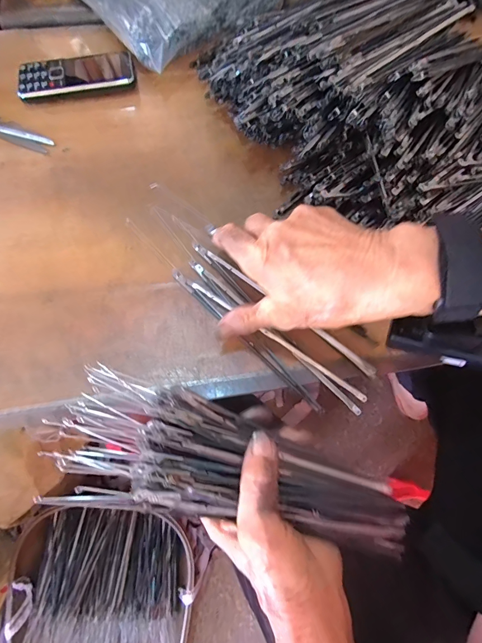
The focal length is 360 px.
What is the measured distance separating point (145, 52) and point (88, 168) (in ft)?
0.483

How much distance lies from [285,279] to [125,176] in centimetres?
22.8

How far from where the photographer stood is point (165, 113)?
40.1 centimetres

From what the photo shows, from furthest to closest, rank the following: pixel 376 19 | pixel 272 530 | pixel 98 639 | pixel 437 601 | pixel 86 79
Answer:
pixel 98 639 → pixel 86 79 → pixel 376 19 → pixel 437 601 → pixel 272 530

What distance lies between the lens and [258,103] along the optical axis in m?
0.323

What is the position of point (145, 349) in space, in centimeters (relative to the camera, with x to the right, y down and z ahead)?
(-7.9, 2.3, 29.9)

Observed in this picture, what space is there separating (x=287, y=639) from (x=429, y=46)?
0.493 metres

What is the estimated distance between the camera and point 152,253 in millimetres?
330

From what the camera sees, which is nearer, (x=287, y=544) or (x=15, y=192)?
(x=287, y=544)

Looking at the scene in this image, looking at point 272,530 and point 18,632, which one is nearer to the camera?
point 272,530

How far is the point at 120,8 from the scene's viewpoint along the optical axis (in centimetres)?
39.7

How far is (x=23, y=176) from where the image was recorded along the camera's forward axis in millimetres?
365

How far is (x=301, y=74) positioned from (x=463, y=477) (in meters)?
0.386

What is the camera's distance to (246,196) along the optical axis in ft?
1.165

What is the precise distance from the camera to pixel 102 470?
0.231 m

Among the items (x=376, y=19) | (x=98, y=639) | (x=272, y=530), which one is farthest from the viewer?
(x=98, y=639)

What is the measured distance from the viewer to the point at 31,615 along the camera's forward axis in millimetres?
663

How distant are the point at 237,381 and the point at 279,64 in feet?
0.949

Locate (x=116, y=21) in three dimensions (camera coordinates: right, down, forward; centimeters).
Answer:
(-14.1, -33.8, 40.6)

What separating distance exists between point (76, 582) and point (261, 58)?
0.885 m

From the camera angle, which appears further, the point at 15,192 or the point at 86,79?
the point at 86,79

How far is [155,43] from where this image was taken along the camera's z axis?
0.387 metres

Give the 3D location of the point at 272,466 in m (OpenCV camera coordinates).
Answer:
(0.020, 0.092, 0.228)
